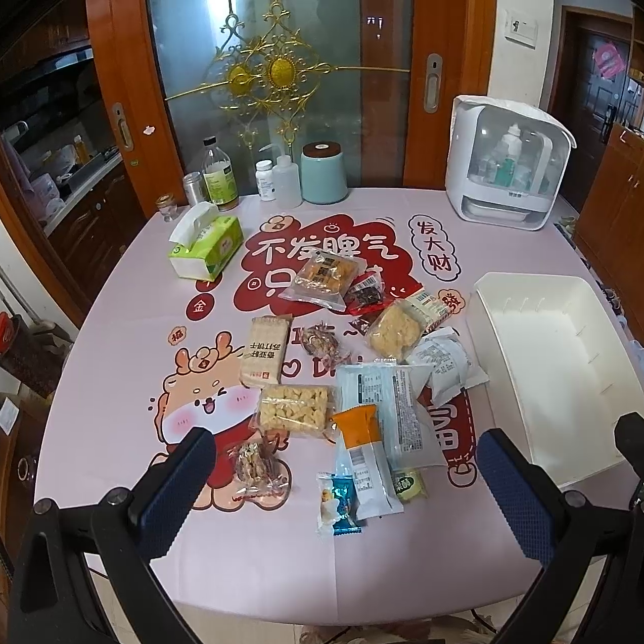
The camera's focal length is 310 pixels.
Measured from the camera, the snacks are 0.422 m away.
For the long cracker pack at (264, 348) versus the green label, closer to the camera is the long cracker pack.
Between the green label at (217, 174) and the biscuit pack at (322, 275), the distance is 0.406 m.
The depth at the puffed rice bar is 0.370 m.
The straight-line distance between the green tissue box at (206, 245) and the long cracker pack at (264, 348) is 0.236 m.
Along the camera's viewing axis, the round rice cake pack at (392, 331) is 0.423 m out.
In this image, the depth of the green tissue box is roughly 0.506 m.
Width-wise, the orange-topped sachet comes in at 0.043 m.
